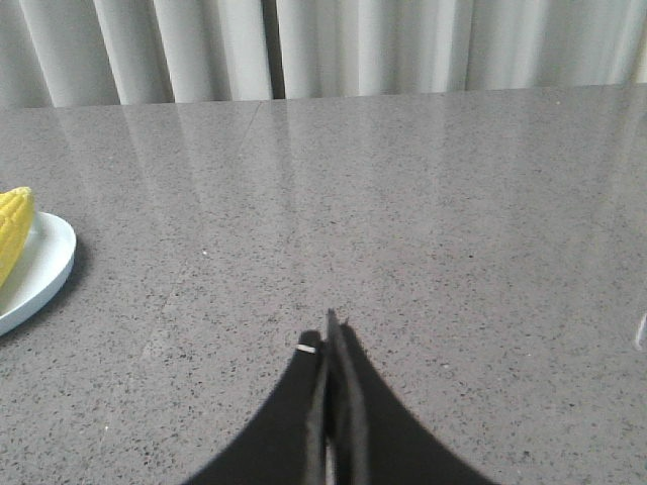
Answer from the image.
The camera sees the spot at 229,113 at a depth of 71.8cm.
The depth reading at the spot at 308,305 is 36.5cm.
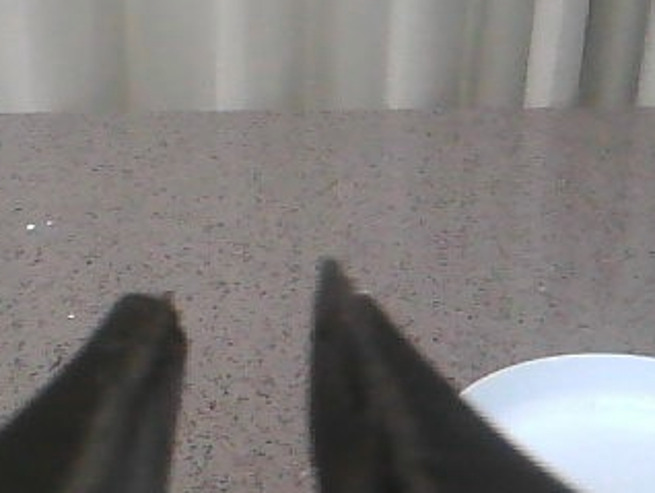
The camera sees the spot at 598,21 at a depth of 77.4cm.
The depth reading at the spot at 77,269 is 56.2cm.
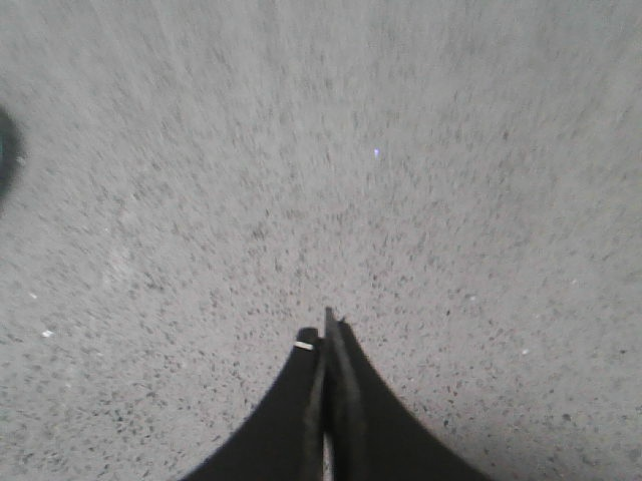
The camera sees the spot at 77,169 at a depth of 32.3cm.
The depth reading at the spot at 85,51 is 39.6cm.
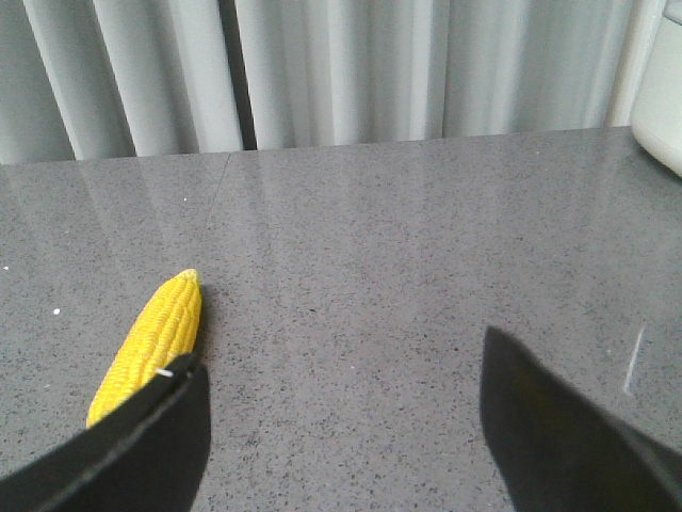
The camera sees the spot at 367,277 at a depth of 49.3cm.
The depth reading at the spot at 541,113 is 76.7cm.
